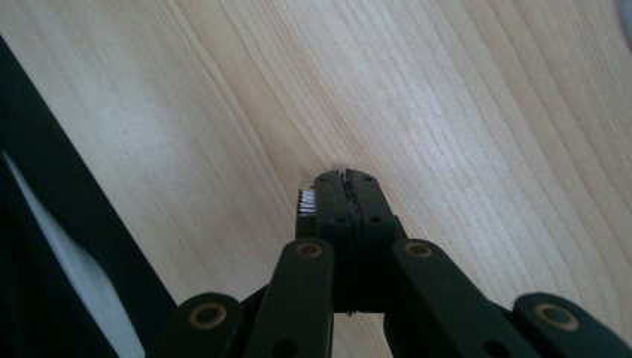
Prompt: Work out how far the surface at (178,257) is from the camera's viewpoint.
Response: 17.8 centimeters

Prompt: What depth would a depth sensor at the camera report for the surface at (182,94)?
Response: 16.8 centimeters

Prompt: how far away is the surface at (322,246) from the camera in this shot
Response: 7.4 centimeters

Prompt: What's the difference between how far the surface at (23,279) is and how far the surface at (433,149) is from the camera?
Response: 6.7 centimeters

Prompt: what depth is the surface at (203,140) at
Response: 17.0 centimeters

